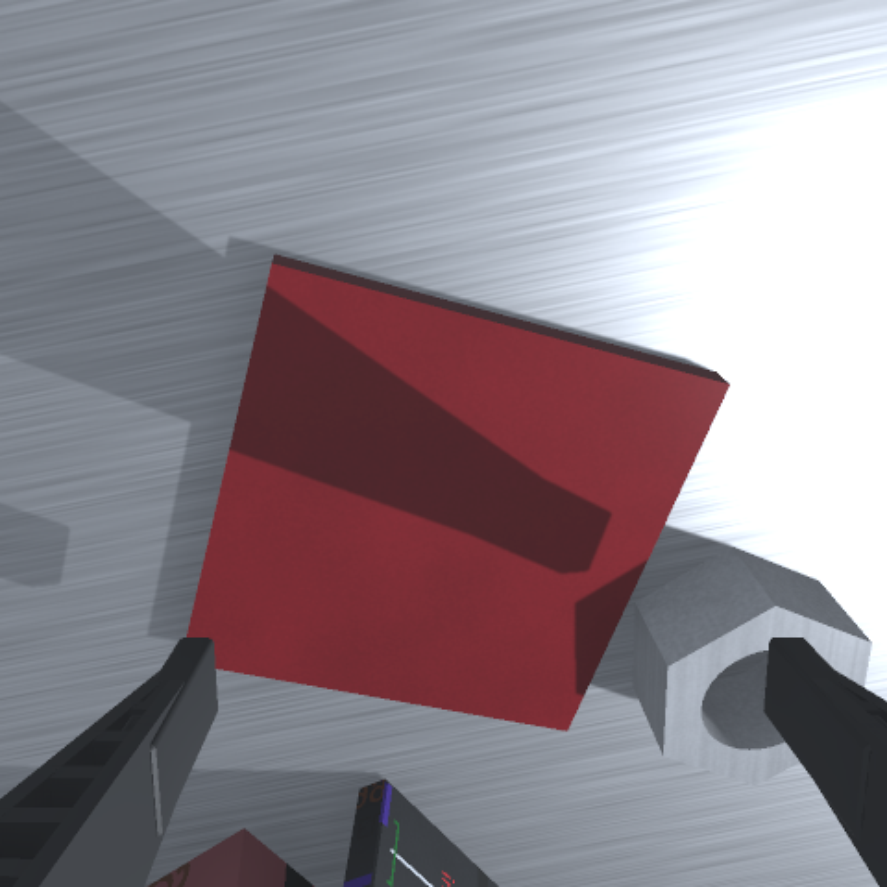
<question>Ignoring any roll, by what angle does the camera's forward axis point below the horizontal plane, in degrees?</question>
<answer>64 deg</answer>
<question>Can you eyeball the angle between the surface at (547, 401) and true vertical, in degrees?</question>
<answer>90 deg</answer>
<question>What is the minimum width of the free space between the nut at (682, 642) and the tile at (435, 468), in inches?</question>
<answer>0.2 in</answer>
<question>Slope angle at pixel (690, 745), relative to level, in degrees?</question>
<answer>0 deg</answer>
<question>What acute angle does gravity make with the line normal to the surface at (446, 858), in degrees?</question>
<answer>78 deg</answer>
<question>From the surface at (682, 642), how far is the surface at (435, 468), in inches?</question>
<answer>2.3 in</answer>
